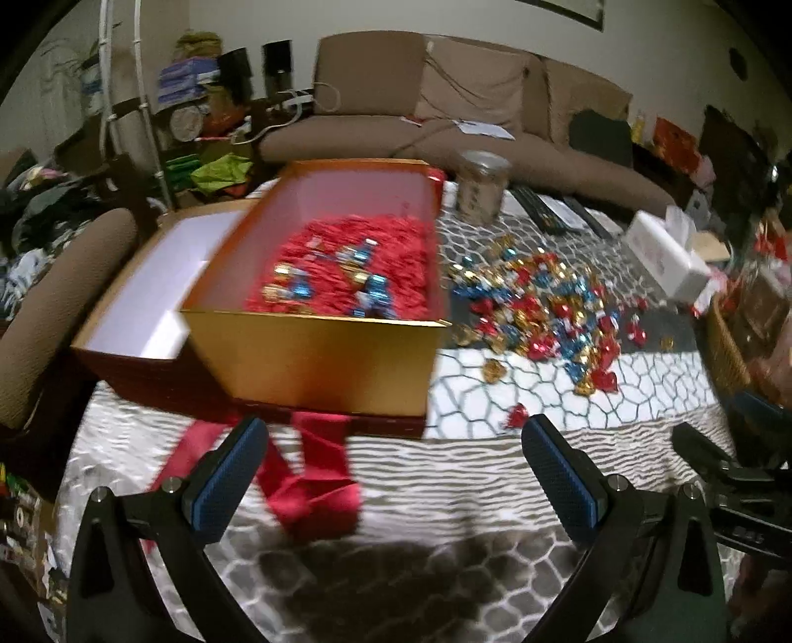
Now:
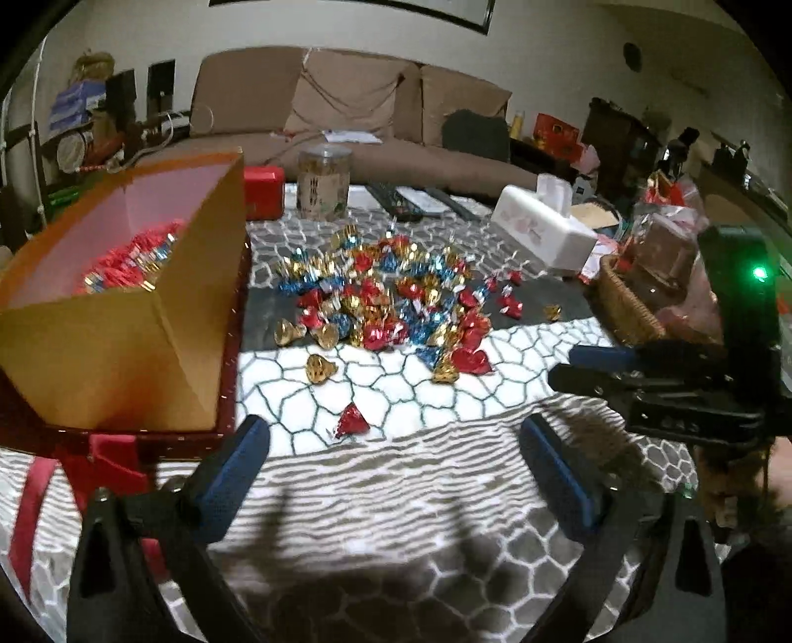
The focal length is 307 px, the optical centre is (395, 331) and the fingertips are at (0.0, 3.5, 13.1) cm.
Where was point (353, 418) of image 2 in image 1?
[520, 415]
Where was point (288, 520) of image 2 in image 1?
[461, 489]
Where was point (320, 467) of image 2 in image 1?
[489, 450]
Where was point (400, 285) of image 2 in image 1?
[554, 303]
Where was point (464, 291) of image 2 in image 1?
[604, 317]
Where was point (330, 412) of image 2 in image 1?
[500, 408]
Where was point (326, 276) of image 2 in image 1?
[496, 287]
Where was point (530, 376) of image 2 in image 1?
[643, 399]
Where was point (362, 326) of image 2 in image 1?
[528, 339]
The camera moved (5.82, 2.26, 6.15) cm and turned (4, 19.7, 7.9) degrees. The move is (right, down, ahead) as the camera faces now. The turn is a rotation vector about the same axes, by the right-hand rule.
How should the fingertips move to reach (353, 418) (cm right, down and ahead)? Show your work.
In image 1: (520, 415)
Lens distortion: too large to triangulate
Estimated depth ≈ 20.1 cm
Right of the camera ≈ -2.8 cm
Down from the camera ≈ 5.9 cm
Offset = (right, down, depth) - fingertips = (-2.8, 5.9, 20.1) - (0.0, 3.5, 13.1) = (-2.8, 2.4, 7.0) cm
Between the fingers? no
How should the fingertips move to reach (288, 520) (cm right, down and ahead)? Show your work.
In image 1: (461, 489)
Lens distortion: too large to triangulate
Estimated depth ≈ 14.7 cm
Right of the camera ≈ -6.3 cm
Down from the camera ≈ 11.0 cm
Offset = (right, down, depth) - fingertips = (-6.3, 11.0, 14.7) - (0.0, 3.5, 13.1) = (-6.3, 7.5, 1.6) cm
Between the fingers? no
